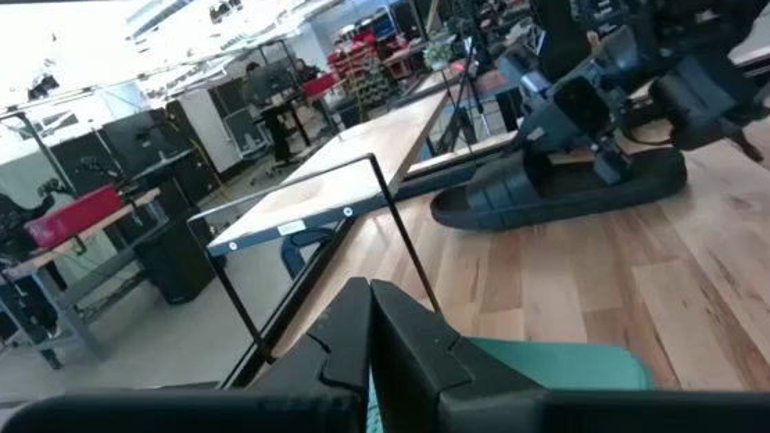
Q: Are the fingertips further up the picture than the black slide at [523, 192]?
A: no
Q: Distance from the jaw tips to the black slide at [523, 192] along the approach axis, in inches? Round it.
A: 15 in
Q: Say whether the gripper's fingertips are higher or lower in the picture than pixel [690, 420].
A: higher
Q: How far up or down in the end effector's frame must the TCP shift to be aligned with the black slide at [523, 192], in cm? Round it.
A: 8 cm down
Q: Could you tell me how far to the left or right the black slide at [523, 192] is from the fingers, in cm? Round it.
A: 20 cm right
